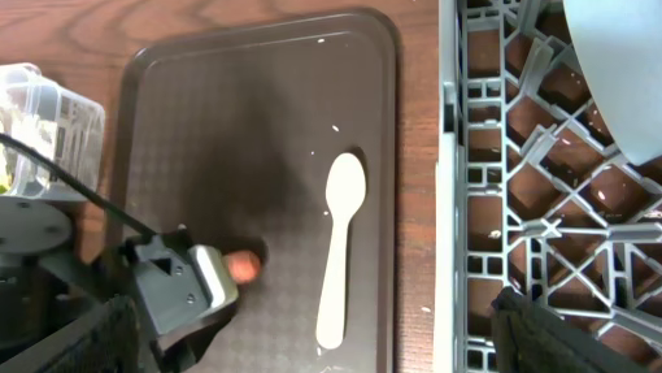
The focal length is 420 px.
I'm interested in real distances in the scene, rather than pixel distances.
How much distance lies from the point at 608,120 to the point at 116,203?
0.44m

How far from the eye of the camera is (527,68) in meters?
0.29

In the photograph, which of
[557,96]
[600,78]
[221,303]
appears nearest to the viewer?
[600,78]

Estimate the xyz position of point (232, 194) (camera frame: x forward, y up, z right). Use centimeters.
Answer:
(40.0, -0.7, -9.4)

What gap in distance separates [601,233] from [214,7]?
40.6cm

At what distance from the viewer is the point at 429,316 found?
335mm

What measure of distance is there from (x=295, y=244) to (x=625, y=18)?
275 millimetres

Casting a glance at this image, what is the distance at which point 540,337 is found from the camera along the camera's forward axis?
0.272 feet

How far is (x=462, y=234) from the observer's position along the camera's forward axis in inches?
12.03

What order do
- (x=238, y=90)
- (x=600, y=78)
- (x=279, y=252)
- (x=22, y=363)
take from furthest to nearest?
(x=238, y=90)
(x=279, y=252)
(x=600, y=78)
(x=22, y=363)

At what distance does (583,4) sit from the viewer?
22.1 centimetres

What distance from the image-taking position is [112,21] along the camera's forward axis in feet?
1.58

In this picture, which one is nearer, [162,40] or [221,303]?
[221,303]

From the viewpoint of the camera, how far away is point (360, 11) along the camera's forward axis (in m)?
0.38

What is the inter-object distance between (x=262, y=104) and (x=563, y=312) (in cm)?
29.8

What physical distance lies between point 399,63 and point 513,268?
7.49 inches

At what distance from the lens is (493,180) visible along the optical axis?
0.33 meters

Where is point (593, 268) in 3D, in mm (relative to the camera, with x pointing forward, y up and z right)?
(299, -56, 180)

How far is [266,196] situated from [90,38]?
0.32 meters

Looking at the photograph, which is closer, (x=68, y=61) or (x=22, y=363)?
(x=22, y=363)

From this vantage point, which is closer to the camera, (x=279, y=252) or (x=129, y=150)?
(x=279, y=252)

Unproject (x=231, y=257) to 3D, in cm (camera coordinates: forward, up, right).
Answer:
(36.6, -6.2, -8.7)

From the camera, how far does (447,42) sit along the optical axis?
0.851ft
